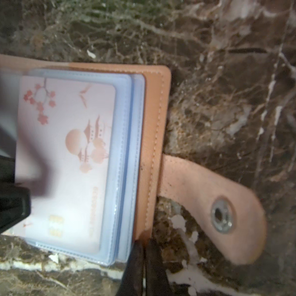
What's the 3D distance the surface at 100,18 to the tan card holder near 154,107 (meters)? About 0.057 metres.
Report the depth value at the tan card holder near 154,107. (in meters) About 0.086 metres.
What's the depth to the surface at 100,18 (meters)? About 0.093 metres.
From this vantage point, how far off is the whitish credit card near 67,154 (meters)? About 0.088 metres.
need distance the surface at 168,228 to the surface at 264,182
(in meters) About 0.055 metres.
